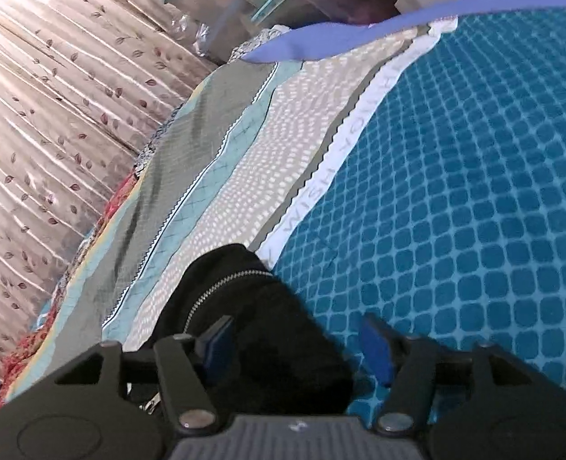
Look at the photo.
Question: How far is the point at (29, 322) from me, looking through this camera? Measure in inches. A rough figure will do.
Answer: 47 inches

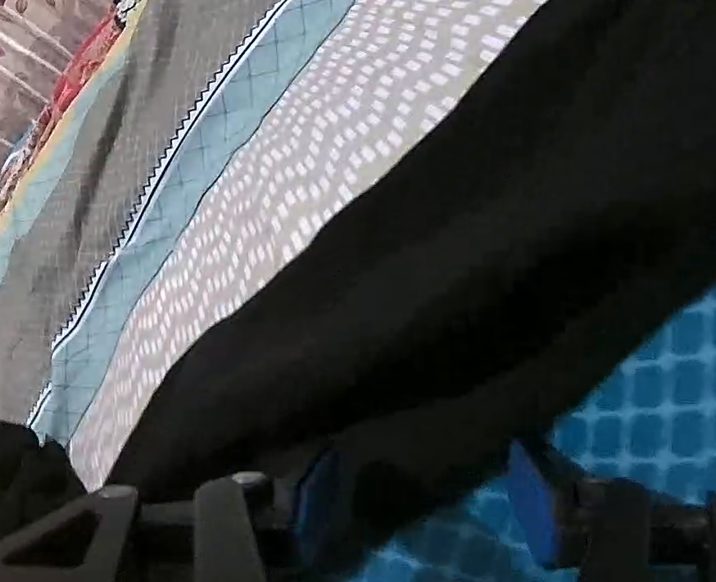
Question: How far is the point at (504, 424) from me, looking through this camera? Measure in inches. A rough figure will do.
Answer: 5 inches

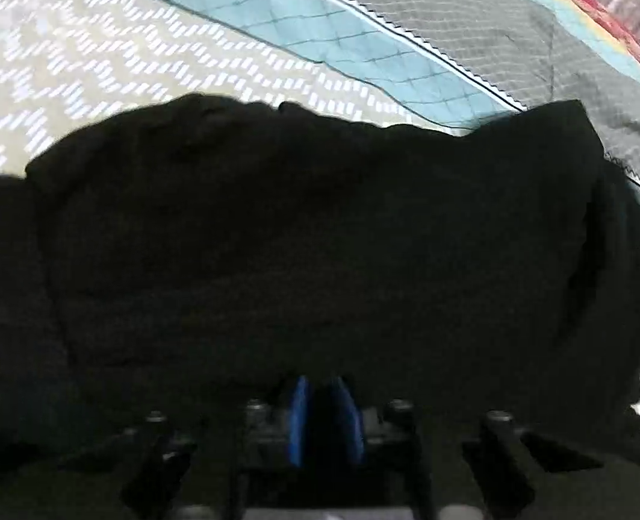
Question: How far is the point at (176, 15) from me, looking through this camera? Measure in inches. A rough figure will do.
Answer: 11 inches

